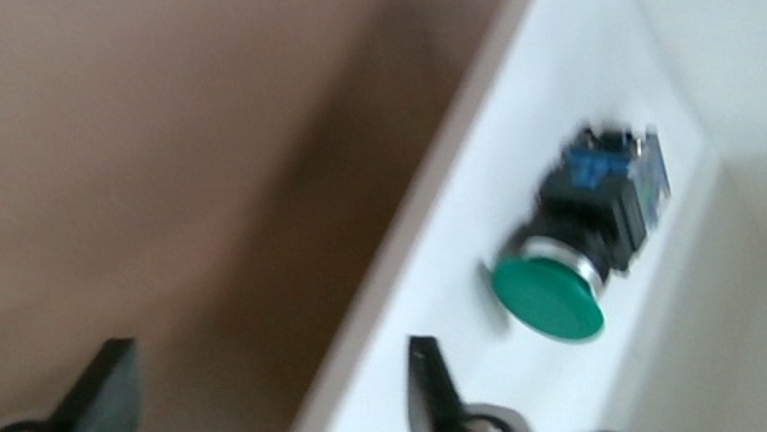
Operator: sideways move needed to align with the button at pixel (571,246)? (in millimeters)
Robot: Around 104 millimeters right.
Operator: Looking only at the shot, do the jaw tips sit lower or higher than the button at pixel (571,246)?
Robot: In the shot, the jaw tips appear lower than the button at pixel (571,246).
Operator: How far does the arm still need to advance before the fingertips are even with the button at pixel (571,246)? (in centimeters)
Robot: 7 centimeters.
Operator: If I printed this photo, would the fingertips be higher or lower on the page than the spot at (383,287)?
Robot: The fingertips are lower in the photo.
